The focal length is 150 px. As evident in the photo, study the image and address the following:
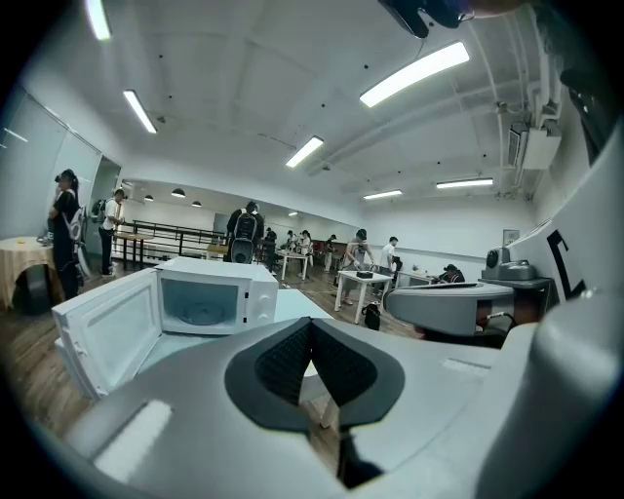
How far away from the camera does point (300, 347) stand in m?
0.088

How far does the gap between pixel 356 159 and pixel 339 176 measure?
41.78 inches

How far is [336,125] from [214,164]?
305.9 cm

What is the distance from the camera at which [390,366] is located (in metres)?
0.043

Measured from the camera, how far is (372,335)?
0.071 m

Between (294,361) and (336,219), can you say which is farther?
(336,219)

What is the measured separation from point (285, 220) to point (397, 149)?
13.119 feet

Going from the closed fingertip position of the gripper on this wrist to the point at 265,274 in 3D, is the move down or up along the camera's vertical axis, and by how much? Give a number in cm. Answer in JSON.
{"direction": "down", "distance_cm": 6.1}

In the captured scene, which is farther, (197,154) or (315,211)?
(315,211)

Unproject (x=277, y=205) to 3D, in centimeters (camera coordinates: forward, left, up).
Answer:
(413.8, 98.8, 121.6)

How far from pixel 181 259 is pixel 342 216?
5.267 metres

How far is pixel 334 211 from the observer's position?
5138mm

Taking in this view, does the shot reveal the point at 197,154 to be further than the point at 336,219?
No

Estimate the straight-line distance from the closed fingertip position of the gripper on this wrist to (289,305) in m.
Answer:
0.859

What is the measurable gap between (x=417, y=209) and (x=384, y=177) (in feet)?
5.103

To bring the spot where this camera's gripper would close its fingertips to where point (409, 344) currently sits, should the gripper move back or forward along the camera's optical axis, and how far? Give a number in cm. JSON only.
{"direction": "back", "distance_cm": 5.5}

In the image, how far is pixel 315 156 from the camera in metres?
3.491

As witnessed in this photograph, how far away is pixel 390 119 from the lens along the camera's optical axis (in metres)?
1.904

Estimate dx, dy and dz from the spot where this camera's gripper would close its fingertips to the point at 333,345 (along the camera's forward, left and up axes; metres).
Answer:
(-0.036, -0.005, -0.003)

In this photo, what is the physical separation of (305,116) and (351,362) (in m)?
3.405

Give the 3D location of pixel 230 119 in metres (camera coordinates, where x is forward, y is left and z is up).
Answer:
(2.394, 1.781, 2.822)

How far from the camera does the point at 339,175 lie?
428.6 cm

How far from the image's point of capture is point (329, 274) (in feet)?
17.670

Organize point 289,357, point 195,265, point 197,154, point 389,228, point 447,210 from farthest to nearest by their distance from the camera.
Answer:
point 389,228, point 447,210, point 197,154, point 195,265, point 289,357

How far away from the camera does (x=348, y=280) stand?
2666 mm

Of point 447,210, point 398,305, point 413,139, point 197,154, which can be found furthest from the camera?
point 447,210

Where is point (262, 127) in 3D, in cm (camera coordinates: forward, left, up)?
(266.0, 108.1, 267.4)
